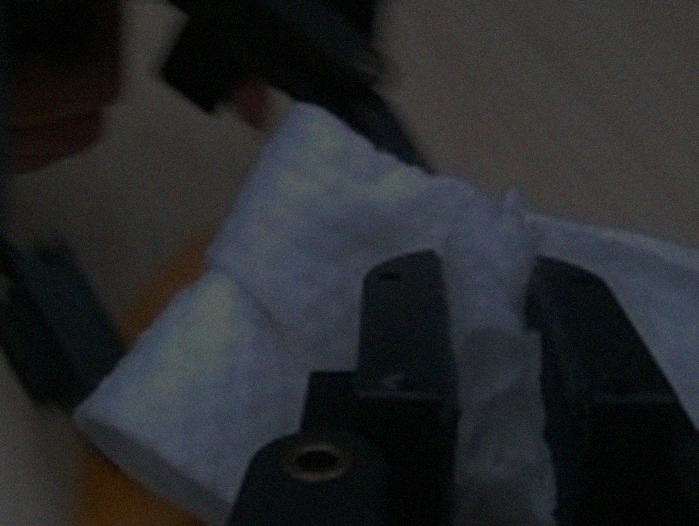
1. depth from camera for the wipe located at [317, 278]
Approx. 107 mm.
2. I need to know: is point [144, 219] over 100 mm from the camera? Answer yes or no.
Yes.
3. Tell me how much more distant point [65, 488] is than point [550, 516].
Approx. 139 mm.
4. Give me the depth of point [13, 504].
Approx. 216 mm.
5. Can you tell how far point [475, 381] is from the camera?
Approx. 88 mm.
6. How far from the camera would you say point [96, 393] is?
Approx. 104 mm.
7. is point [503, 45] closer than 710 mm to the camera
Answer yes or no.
Yes.
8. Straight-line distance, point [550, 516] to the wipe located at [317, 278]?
Approx. 41 mm.
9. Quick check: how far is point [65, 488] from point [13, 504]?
Approx. 12 mm.
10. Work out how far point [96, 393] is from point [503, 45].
Approx. 336 mm.
